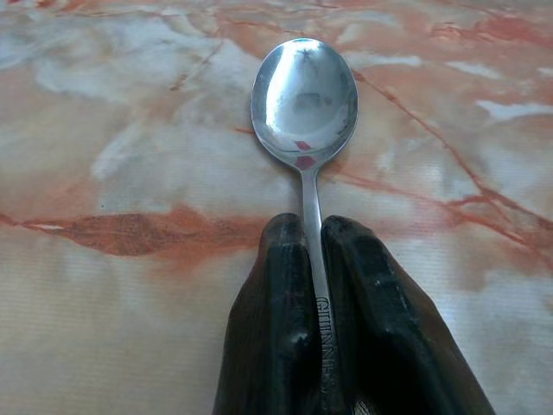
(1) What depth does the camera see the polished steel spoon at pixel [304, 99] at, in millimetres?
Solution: 141
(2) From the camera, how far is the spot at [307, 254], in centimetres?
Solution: 8.2
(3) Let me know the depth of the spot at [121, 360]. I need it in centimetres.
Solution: 8.9
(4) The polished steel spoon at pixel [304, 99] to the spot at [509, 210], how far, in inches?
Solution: 3.3
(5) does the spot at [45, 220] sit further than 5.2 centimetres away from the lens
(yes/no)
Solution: Yes.
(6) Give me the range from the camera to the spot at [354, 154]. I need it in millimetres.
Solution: 128
